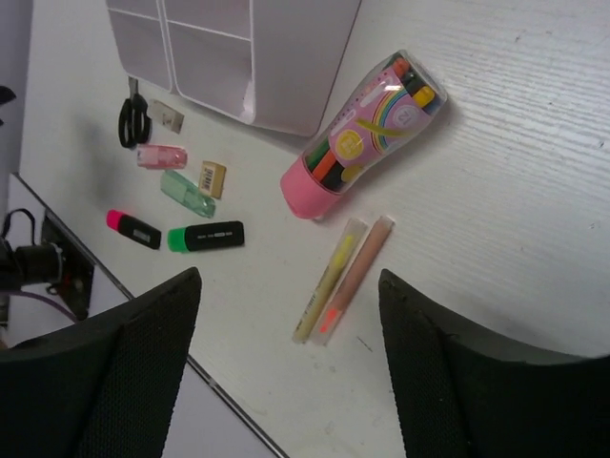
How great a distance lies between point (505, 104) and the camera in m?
0.219

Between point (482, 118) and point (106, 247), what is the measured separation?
505 mm

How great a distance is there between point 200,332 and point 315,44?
0.309m

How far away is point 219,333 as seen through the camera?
15.34 inches

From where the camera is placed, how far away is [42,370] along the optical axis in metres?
0.064

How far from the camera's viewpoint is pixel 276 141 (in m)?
0.327

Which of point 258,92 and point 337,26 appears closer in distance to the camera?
point 258,92

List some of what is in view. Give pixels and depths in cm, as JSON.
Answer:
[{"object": "green highlighter", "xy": [204, 236], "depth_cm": 37.4}, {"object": "fat pink tube", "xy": [361, 134], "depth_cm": 23.1}]

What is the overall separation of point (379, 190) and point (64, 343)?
22.8 cm

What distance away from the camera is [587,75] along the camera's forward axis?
19.6 cm

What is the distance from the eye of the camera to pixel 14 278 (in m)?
0.528

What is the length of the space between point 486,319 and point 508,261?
0.127 ft

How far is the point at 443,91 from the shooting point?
9.41 inches

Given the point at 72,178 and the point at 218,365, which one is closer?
the point at 218,365

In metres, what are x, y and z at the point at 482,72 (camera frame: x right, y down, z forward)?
(0.108, -0.099, 0.226)

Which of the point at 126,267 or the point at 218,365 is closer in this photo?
the point at 218,365

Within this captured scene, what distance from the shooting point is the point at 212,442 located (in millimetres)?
406

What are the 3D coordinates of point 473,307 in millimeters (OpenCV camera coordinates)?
(107, 47, 237)
